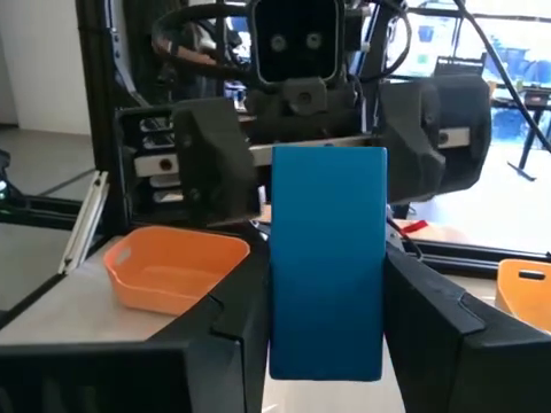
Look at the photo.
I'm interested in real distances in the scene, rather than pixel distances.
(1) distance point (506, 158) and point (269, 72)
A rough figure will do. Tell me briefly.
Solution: The distance from point (506, 158) to point (269, 72) is 447 centimetres.
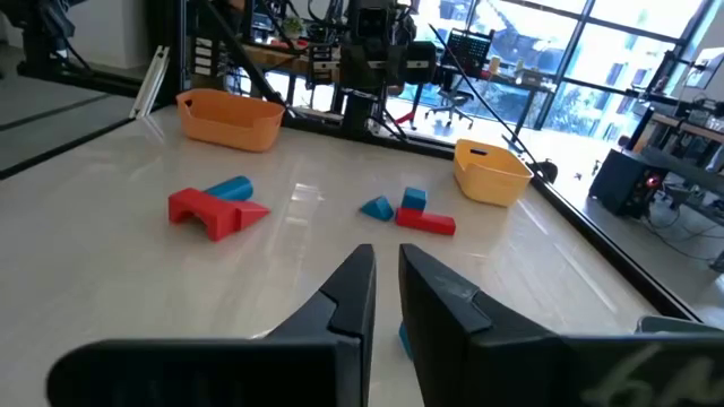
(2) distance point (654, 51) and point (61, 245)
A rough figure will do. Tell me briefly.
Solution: The distance from point (654, 51) to point (61, 245) is 514 centimetres.
